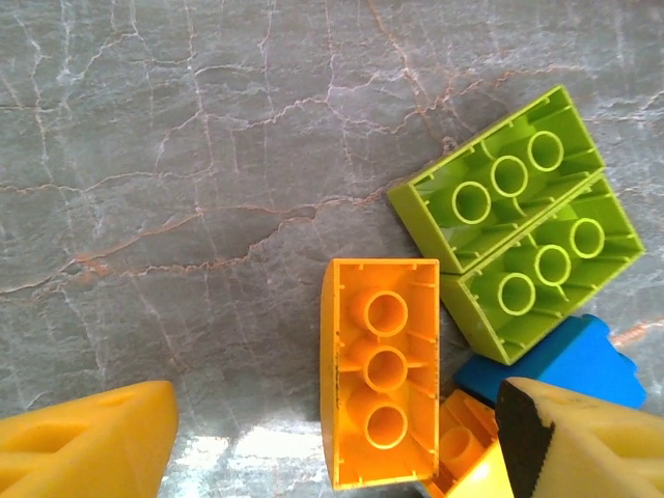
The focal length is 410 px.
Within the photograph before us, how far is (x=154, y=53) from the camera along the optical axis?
125 millimetres

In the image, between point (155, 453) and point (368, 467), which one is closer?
point (155, 453)

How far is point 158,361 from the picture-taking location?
0.406 feet

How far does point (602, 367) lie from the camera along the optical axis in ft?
0.399

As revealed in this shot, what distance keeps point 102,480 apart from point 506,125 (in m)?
0.134

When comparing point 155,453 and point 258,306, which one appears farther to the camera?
point 258,306

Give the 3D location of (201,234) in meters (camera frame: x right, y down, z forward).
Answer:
(-0.039, -0.005, 0.127)

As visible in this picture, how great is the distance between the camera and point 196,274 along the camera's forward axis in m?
0.127

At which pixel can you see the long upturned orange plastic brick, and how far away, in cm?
[382, 384], 12.0 cm

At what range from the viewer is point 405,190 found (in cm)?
12.3

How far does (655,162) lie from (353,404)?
15.8 cm

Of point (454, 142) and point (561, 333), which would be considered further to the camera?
point (454, 142)

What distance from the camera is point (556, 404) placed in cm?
7.6

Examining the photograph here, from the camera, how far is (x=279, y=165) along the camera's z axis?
13.3 centimetres

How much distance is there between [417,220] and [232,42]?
0.082 m

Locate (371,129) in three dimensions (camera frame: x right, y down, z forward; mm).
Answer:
(15, -41, 140)

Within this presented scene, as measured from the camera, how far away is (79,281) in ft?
0.392

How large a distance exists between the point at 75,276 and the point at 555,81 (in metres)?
0.182
